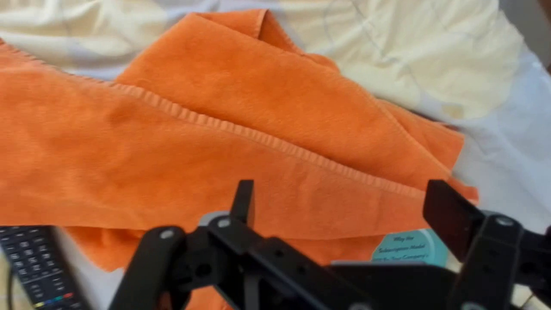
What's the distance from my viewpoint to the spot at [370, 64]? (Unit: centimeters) around 41.2 centimeters
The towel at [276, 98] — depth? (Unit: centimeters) around 35.8 centimeters
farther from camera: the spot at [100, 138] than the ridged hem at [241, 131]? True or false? false
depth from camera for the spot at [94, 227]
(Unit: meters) around 0.362 meters
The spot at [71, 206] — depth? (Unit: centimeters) around 32.0 centimeters
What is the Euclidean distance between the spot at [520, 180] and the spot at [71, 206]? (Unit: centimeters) around 62.9 centimeters
